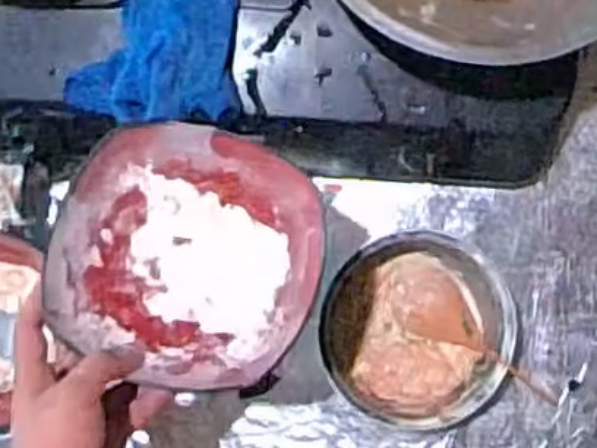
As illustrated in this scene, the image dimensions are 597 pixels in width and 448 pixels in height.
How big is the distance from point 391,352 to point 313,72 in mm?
281

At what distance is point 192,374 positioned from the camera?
644mm

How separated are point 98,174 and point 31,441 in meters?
0.19

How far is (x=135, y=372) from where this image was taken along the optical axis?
25.31 inches

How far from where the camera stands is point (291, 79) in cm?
79.8

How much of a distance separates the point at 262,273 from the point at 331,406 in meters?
0.26

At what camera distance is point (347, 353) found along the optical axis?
889mm

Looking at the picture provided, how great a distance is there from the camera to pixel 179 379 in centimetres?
64.5

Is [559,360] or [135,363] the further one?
[559,360]

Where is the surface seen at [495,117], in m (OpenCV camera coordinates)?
(0.175, -0.095, 0.797)

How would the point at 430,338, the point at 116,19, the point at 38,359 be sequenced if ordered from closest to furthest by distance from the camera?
the point at 38,359
the point at 116,19
the point at 430,338

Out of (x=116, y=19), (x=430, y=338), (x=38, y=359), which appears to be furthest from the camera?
(x=430, y=338)

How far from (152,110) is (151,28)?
6.5 cm

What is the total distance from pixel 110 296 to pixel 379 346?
0.989ft

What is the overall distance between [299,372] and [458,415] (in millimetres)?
176

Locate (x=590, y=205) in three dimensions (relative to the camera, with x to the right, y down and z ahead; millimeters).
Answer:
(297, -19, 898)

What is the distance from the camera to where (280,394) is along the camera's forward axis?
901 millimetres

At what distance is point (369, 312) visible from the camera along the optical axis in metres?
0.89

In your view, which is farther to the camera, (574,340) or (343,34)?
(574,340)

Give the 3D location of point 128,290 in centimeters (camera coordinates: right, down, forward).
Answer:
(-12.4, 4.9, 68.8)

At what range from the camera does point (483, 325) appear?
2.849ft

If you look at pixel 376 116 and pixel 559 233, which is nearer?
pixel 376 116

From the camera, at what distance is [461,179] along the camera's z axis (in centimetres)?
84.6
